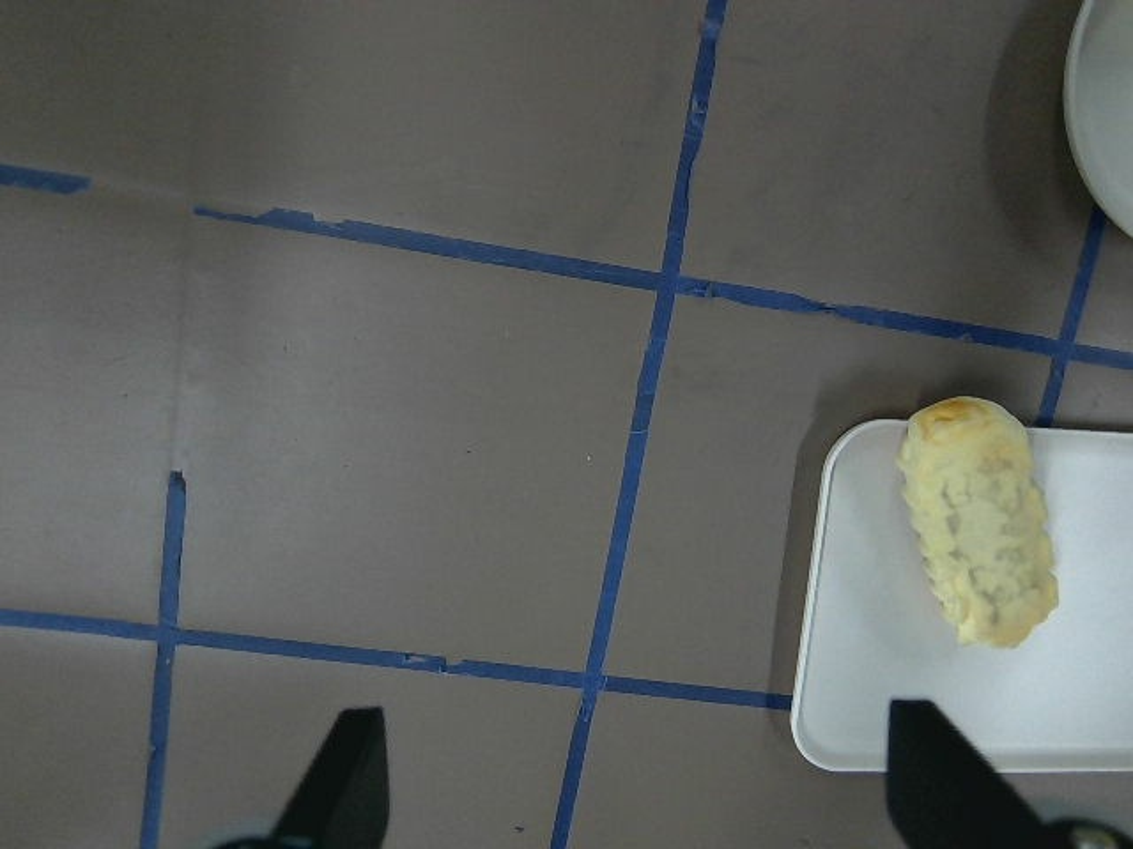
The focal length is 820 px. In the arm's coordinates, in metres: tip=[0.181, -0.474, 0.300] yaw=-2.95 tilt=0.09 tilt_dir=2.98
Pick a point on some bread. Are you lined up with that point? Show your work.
Bread: pixel (978, 508)
Where the gripper would land: (546, 453)
Error right in the image: about 0.225 m
Error up in the image: about -0.031 m
Image right, in the arm's axes = (cos(yaw), sin(yaw)) = (cos(-2.95), sin(-2.95)) = (-0.982, -0.190)
Image up, in the arm's axes = (-sin(yaw), cos(yaw)) = (0.190, -0.982)
Move = error right * image right + error up * image up = 0.225 * (-0.982, -0.190) + (-0.031) * (0.190, -0.982) = (-0.227, -0.012) m
Goal = tip + move = (0.181, -0.474) + (-0.227, -0.012) = (-0.046, -0.486) m
Length of the move = sqrt((-0.227)^2 + (-0.012)^2) = 0.227 m
Lined up (within 0.02 m)? 0.227 >= 0.02, so no
